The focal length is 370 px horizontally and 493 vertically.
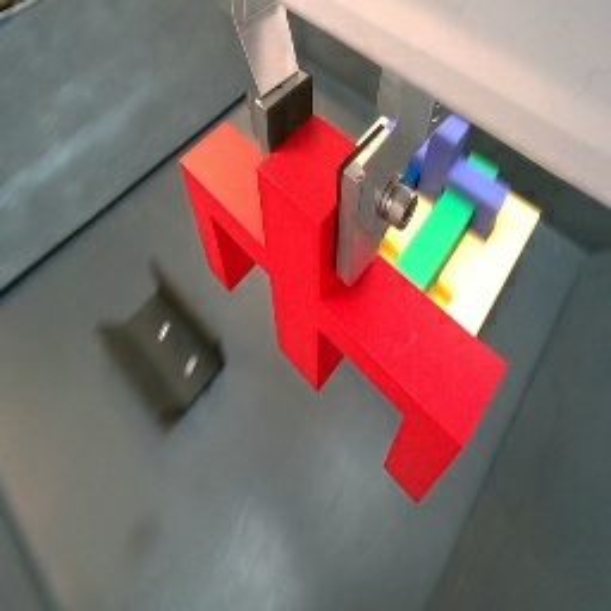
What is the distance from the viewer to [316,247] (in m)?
0.130

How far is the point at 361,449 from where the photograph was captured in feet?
1.296

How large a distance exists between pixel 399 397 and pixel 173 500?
313mm

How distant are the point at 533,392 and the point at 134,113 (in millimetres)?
595

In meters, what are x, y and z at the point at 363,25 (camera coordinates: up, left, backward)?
(0.044, -0.014, -0.078)

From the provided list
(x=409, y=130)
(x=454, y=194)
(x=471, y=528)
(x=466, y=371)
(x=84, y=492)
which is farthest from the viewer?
(x=454, y=194)

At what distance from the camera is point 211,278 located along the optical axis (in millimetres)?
487

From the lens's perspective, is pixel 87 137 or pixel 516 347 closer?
pixel 516 347

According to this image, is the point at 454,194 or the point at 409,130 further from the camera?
the point at 454,194

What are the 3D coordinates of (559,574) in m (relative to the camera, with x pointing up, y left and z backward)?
(-0.157, -0.203, -0.287)

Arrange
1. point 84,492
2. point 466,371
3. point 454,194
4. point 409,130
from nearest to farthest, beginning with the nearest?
point 409,130
point 466,371
point 84,492
point 454,194

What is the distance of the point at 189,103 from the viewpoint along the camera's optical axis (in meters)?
0.589

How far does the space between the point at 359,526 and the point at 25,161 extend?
0.528 metres

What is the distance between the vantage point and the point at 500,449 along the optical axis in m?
0.396

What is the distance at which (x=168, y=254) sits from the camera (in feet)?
1.650

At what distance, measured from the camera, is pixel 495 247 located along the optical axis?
17.20 inches

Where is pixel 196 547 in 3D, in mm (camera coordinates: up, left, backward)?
(-176, 98, -357)

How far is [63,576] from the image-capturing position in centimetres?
34.6

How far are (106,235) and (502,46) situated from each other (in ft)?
1.799

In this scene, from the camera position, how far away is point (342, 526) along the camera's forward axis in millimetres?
364

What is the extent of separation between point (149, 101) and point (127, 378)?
0.323 meters

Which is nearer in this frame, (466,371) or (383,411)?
(466,371)

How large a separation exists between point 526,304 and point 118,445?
1.644ft
